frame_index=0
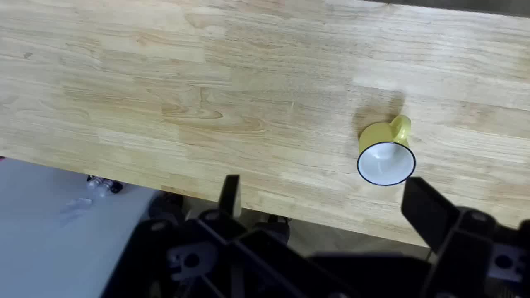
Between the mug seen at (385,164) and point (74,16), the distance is 0.68 m.
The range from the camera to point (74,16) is 0.61 m.
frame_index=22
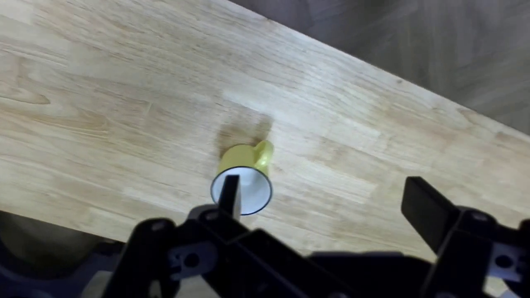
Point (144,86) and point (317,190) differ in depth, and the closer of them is point (144,86).
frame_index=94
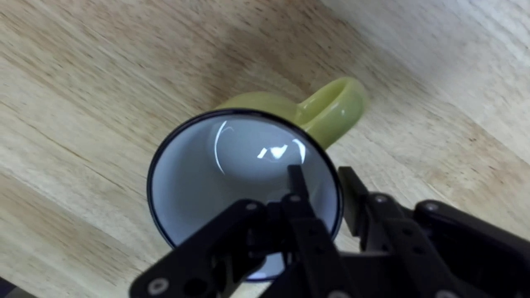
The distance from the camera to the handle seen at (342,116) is 0.15 m.
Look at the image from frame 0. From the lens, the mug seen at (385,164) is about 0.57 m away.
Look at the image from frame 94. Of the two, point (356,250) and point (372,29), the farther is point (356,250).
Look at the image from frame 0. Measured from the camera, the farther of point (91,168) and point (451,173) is point (91,168).
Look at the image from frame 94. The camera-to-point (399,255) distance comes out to 0.09 m.
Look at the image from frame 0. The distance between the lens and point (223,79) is 0.61 m.
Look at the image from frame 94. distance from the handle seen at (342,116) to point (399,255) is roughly 0.08 m
